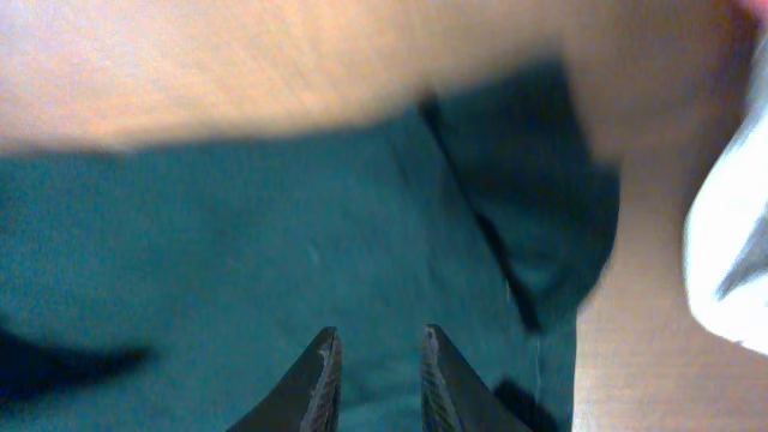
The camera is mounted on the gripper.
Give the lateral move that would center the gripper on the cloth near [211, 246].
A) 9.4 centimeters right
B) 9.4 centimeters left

B

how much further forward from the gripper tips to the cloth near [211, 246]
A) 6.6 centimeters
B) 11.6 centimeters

B

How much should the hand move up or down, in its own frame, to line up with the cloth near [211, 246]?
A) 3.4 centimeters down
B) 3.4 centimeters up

A

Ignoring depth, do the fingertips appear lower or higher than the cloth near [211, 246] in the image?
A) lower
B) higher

A

